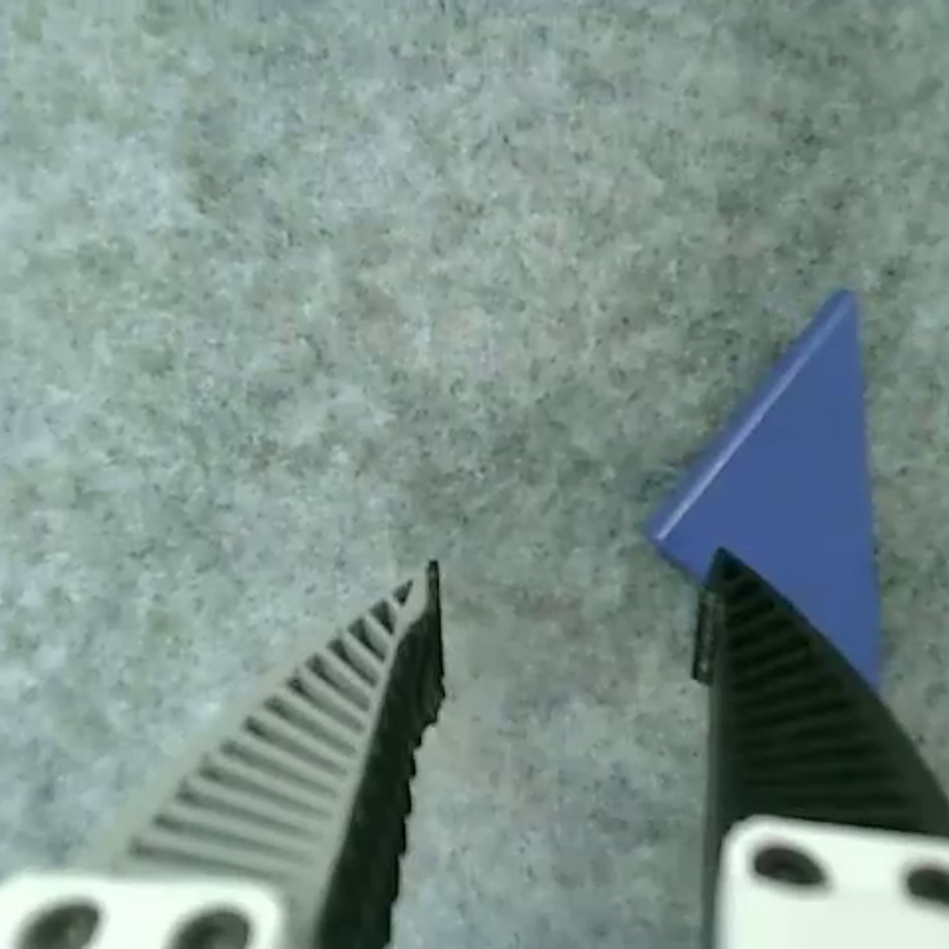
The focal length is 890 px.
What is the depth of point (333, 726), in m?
0.094
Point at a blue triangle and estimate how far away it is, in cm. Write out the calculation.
Location: (774, 495)
Edge pixels: (669, 499), (868, 487)
Span in the image = sqrt((868 - 669)^2 + (499 - 487)^2) = 199 px
Physical span: about 3.1 cm
Distance from the camera = focal length * physical span / span in the image = 890 * 3.1 / 199 = 13.9 cm
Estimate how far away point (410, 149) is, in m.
0.135
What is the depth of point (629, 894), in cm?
15.0
